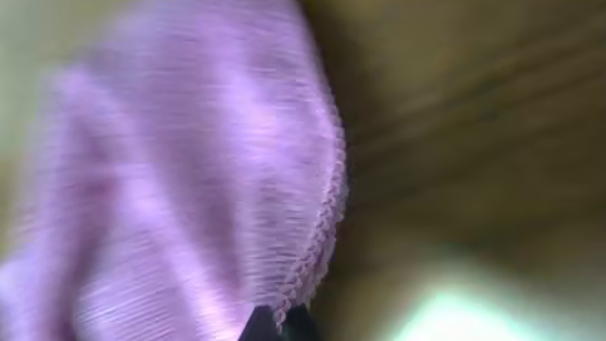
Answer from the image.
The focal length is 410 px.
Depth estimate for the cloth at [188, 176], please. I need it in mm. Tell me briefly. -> 139 mm from the camera.
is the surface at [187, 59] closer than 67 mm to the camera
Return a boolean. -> false
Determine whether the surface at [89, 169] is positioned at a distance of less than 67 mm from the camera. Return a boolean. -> false
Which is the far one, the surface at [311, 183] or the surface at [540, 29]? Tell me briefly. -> the surface at [311, 183]
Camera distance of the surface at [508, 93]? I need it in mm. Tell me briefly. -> Looks like 95 mm.
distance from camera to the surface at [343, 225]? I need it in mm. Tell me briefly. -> Its depth is about 122 mm.
